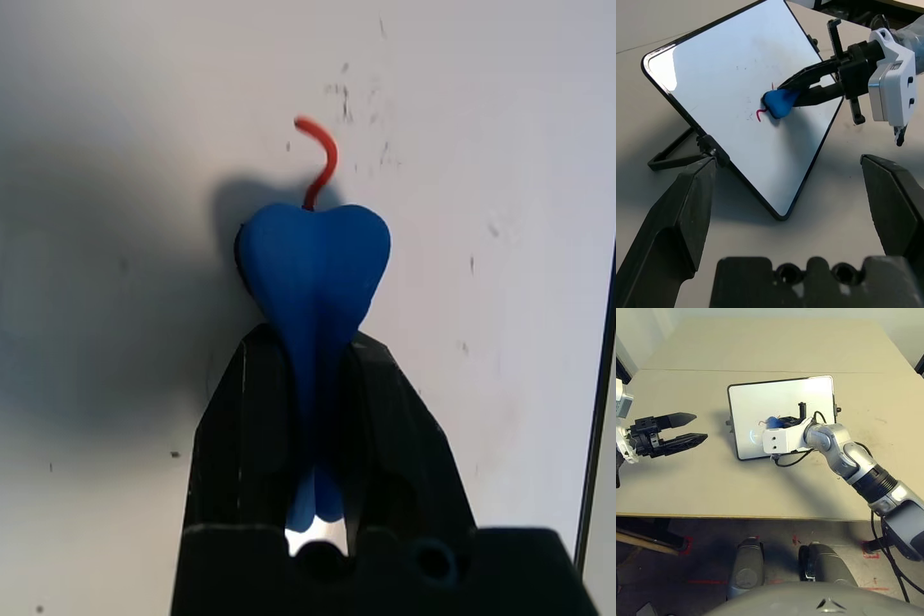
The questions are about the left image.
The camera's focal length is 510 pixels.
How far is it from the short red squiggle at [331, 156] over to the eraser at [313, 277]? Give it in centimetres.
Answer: Approximately 3.5 centimetres.
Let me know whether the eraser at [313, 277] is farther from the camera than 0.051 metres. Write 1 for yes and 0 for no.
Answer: 1
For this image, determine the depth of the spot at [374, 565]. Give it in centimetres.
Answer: It's roughly 6.1 centimetres from the lens.
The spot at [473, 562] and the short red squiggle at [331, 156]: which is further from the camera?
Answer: The farther one is the short red squiggle at [331, 156].
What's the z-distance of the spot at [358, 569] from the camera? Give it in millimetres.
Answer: Around 61 millimetres.
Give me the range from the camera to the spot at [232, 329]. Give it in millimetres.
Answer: The depth is 125 millimetres.
